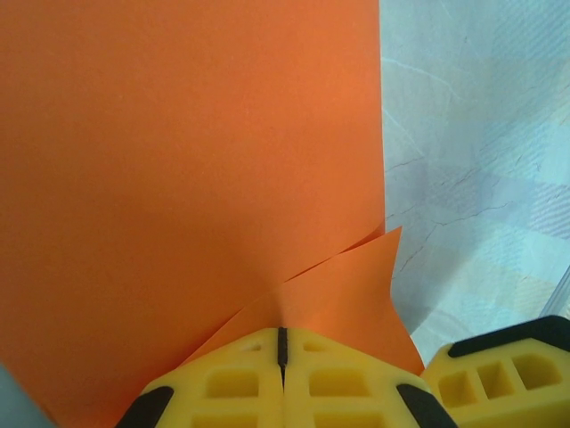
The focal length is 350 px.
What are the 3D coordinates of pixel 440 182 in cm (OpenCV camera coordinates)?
(6.3, -1.3, 13.7)

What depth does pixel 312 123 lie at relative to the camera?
0.082 m

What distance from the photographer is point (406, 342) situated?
14.1 cm

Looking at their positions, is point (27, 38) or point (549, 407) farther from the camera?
point (549, 407)

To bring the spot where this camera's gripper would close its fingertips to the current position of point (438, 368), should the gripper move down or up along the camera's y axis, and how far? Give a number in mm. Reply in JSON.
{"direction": "down", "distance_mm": 18}

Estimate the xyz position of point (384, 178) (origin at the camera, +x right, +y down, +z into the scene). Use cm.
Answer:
(3.3, -1.1, 10.9)

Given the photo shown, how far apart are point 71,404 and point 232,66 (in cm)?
6.8

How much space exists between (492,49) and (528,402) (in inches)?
4.97

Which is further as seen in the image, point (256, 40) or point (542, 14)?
point (542, 14)

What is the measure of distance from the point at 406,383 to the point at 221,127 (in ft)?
0.189

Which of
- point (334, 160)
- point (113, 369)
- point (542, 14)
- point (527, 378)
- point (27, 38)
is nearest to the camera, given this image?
point (27, 38)

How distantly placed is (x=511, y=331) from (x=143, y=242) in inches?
4.78

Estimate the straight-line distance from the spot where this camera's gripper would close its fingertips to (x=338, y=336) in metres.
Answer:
0.027

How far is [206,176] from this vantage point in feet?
0.221

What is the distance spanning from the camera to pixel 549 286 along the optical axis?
0.402 meters

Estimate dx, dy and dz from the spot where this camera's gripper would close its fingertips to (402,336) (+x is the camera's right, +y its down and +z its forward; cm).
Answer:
(4.8, 1.4, 4.7)

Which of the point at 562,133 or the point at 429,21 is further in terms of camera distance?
the point at 562,133

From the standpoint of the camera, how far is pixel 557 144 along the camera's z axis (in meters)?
0.250

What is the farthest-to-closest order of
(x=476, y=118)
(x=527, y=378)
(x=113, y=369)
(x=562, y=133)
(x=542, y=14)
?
1. (x=562, y=133)
2. (x=542, y=14)
3. (x=476, y=118)
4. (x=527, y=378)
5. (x=113, y=369)

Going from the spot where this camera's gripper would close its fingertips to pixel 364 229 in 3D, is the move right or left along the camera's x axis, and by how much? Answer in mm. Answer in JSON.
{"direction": "right", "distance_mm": 25}

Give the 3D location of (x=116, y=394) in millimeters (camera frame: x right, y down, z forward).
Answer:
(-32, 35, 67)

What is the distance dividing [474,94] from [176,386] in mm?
144

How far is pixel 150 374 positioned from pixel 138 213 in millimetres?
34

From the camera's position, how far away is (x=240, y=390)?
7.1 centimetres

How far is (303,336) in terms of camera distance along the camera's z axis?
82 millimetres

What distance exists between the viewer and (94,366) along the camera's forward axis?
2.46 inches

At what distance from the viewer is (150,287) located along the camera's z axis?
0.216ft
